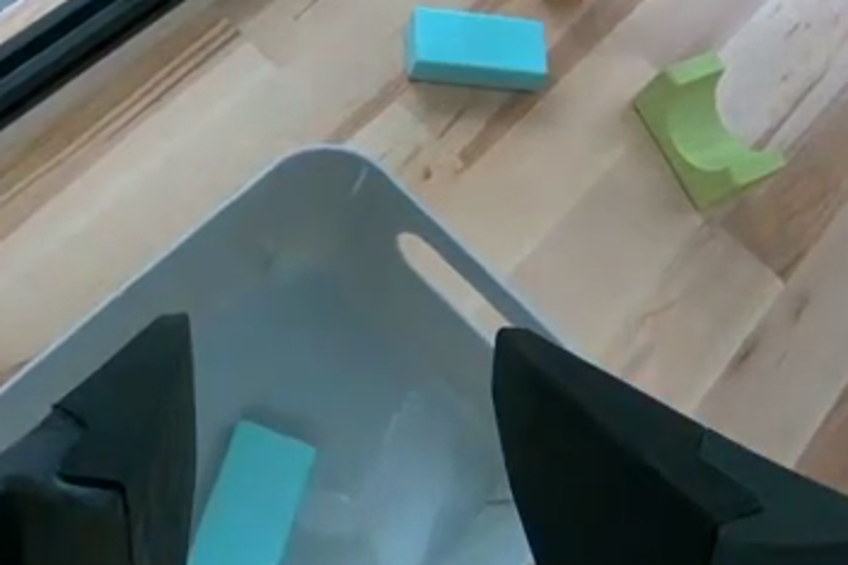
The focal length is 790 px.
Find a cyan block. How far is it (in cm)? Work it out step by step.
Pixel: (469, 47)
Edges: (407, 42), (546, 57)
Size in pixels = √((546 - 407)² + (57 - 42)²) = 140 px
Actual size ≈ 6.4 cm
Distance from the camera = focal length · actual size / size in pixels = 790 · 6.4 / 140 = 36.1 cm
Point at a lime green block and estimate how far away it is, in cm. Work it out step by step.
Pixel: (716, 165)
Edges: (670, 69), (742, 187)
Size in pixels = √((742 - 670)² + (187 - 69)²) = 138 px
Actual size ≈ 5.9 cm
Distance from the camera = focal length · actual size / size in pixels = 790 · 5.9 / 138 = 33.8 cm
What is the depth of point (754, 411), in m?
0.32
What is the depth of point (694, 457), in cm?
6.7
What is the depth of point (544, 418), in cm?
8.6
